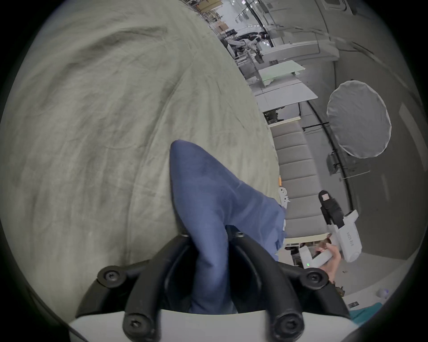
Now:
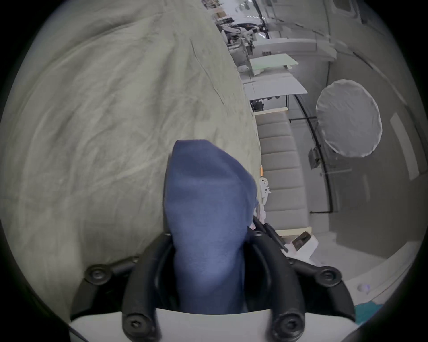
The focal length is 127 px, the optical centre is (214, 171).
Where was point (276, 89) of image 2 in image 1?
[287, 98]
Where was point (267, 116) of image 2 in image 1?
[281, 127]
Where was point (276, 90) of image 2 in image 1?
[288, 99]
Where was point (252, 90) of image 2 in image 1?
[265, 101]
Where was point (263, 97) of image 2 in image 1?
[276, 108]
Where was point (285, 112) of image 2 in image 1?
[298, 121]
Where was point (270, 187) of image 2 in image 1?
[289, 196]
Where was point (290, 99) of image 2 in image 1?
[303, 106]
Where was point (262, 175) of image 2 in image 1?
[281, 185]
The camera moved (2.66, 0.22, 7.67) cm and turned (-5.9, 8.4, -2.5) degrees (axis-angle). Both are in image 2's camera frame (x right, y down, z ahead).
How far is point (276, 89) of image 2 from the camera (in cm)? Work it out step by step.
In image 1: (287, 98)
Lens distortion: too large to triangulate
Estimated depth ≈ 232.6 cm
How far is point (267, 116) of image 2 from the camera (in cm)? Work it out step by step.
In image 1: (281, 127)
Lens distortion: too large to triangulate
Estimated depth ≈ 113.0 cm
